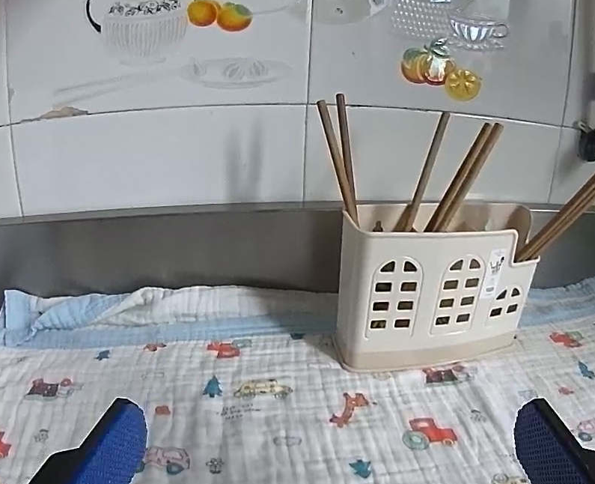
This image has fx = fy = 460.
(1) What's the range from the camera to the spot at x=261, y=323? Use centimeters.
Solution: About 47.8cm.
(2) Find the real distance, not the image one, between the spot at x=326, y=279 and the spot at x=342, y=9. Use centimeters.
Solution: About 29.8cm.
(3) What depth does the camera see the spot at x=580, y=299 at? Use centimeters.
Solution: About 54.1cm.
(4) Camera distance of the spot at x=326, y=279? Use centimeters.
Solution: About 52.2cm.
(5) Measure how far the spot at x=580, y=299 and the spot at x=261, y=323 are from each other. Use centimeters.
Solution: About 42.8cm.
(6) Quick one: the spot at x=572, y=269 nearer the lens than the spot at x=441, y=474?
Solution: No.
